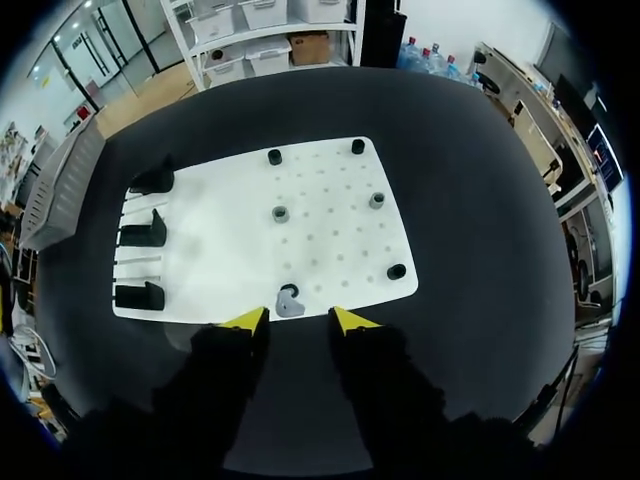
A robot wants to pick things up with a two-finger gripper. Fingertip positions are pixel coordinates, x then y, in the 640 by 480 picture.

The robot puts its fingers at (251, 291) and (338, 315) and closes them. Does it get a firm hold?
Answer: Yes

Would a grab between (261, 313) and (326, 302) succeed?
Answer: Yes

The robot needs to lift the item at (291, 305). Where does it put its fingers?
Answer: [[266, 290], [320, 318]]

